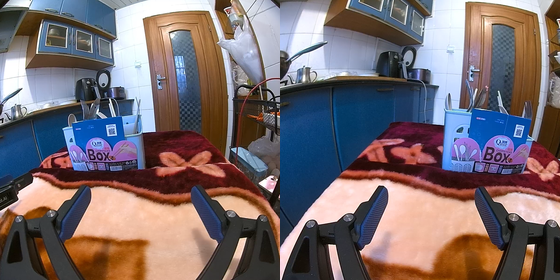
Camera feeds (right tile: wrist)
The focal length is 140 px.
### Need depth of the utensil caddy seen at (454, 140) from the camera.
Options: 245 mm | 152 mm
245 mm

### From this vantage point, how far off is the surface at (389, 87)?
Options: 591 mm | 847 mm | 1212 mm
847 mm

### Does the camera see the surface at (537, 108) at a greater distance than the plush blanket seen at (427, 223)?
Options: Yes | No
Yes

